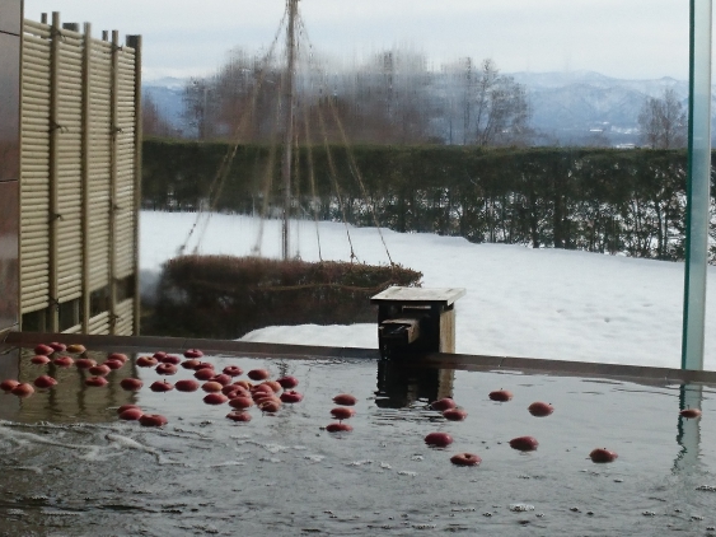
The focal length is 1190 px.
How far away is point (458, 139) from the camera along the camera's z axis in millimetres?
8437

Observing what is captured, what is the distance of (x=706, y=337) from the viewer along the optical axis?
912 centimetres

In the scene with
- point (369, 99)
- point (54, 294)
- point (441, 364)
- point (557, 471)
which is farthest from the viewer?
point (369, 99)

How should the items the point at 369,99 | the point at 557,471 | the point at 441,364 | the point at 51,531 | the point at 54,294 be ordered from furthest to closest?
the point at 369,99 → the point at 54,294 → the point at 441,364 → the point at 557,471 → the point at 51,531

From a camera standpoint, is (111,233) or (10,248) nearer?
(10,248)

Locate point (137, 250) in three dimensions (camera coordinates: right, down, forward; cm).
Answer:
(-150, -13, 811)

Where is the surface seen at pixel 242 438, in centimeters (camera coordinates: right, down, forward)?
(-33, 49, 343)

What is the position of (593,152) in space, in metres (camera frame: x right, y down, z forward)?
(1.64, -0.81, 8.40)

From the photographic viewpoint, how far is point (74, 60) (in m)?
6.76

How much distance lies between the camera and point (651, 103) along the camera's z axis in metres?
8.62

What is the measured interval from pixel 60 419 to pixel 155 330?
5111 millimetres

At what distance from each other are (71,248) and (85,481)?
4.20 meters

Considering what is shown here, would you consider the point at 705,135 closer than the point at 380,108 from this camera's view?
Yes

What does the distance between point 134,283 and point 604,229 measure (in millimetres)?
3313

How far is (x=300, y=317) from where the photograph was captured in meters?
8.87

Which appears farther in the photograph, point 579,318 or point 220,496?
point 579,318

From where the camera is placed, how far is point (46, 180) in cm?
651

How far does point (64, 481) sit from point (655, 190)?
610cm

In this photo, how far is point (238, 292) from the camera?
890cm

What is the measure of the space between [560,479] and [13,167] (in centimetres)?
303

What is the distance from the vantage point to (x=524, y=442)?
3.39 metres

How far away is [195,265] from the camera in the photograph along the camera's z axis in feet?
28.7

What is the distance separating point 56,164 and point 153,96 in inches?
72.8
